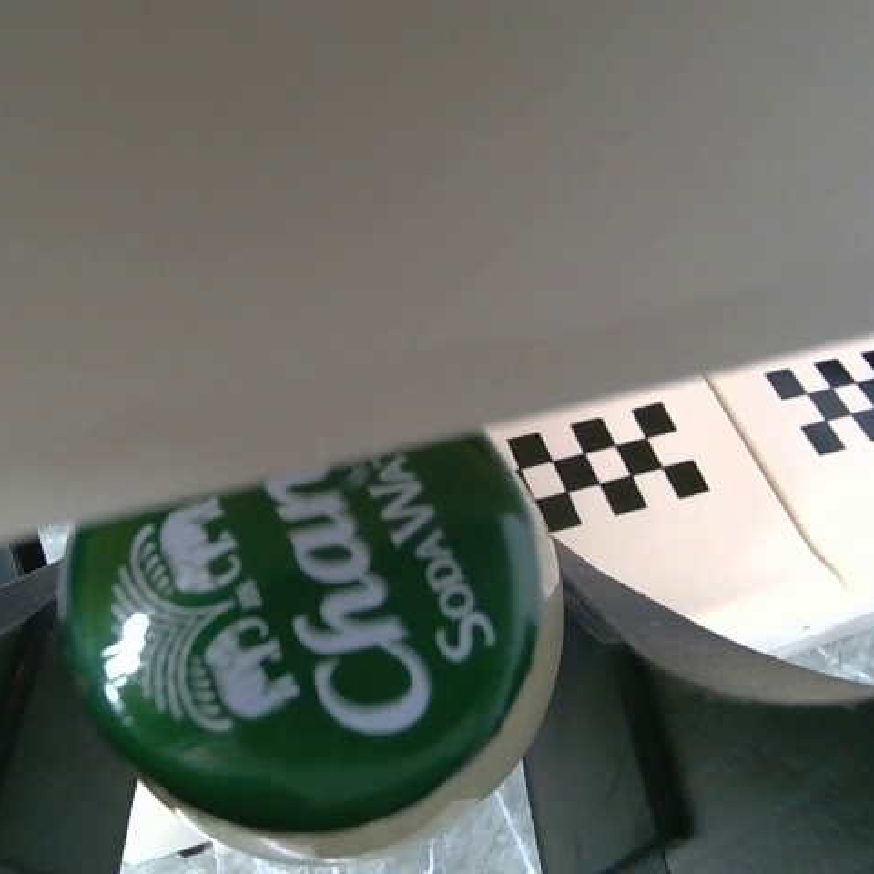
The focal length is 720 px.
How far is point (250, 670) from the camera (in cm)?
7.9
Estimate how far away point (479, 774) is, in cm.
8.2
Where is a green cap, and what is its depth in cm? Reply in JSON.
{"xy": [297, 647], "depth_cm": 8.0}
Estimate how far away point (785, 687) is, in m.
0.06
